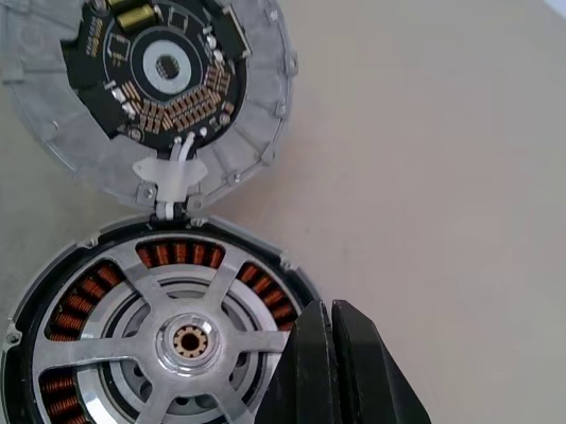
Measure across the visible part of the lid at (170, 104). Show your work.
Real size ≈ 8.0 cm
Edges: (16, 104), (290, 104)
Size in the image = 290 − 16 = 274 px
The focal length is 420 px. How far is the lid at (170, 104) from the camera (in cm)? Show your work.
Distance = focal length × real size ÷ size in the image = 420 × 8.0 ÷ 274 = 12.3 cm
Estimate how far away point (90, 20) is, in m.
0.118
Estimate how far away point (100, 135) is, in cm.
12.8
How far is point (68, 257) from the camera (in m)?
0.115
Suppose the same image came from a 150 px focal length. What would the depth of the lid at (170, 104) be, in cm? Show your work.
Distance = focal length × real size ÷ size in the image = 150 × 8.0 ÷ 274 = 4.4 cm
